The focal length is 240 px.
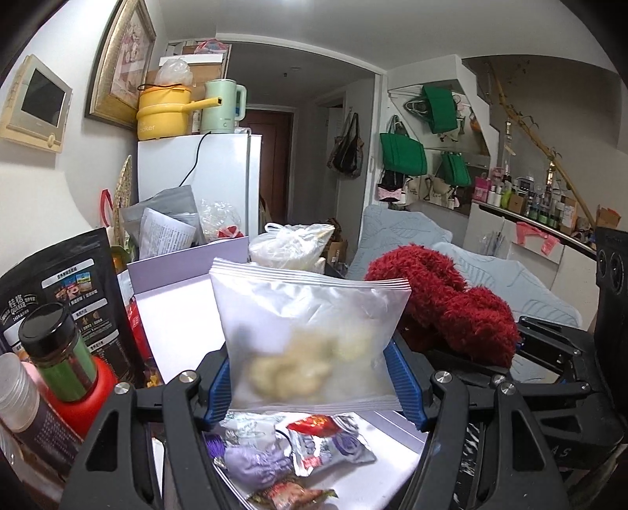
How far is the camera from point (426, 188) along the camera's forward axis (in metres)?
2.163

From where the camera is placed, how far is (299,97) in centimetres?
270.5

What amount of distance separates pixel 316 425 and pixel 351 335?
0.250 metres

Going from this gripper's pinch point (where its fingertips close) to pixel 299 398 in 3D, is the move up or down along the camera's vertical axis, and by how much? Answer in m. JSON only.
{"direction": "down", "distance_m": 0.022}

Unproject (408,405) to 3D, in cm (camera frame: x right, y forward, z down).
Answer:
(3.5, 7.3, 5.1)

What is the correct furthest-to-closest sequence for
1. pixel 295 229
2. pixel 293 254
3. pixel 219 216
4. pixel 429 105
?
pixel 429 105, pixel 219 216, pixel 295 229, pixel 293 254

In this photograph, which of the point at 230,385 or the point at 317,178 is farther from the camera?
the point at 317,178

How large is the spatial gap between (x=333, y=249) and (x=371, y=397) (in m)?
2.311

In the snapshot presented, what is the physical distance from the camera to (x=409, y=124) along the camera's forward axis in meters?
1.802

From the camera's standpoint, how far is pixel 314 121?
297.2 centimetres

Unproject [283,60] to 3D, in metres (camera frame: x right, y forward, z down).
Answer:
(-0.255, 1.499, -1.756)

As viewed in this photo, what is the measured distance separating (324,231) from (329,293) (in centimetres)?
41.4

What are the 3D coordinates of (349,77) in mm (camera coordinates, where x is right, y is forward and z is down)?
(361, 1805, -1833)

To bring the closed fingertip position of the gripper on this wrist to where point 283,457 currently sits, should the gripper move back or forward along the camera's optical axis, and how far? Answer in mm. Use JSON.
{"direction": "forward", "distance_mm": 66}

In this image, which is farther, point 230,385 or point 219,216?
point 219,216

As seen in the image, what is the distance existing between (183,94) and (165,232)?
2.087 ft

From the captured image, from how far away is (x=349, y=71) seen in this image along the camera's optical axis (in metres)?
1.661

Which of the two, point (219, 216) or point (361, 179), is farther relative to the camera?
point (361, 179)

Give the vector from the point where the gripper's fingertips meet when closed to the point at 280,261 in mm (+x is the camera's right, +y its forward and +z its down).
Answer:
(-61, 315, -42)

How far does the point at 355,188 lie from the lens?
2.158m

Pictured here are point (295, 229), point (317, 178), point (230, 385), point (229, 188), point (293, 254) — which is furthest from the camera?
point (317, 178)

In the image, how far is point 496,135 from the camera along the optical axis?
4.296 ft

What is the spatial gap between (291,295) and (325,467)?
0.796 feet

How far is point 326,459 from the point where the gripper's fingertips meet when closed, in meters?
0.198

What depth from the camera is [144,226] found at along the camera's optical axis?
0.429 metres

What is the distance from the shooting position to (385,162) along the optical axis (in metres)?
1.723

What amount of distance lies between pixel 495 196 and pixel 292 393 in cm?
182.3
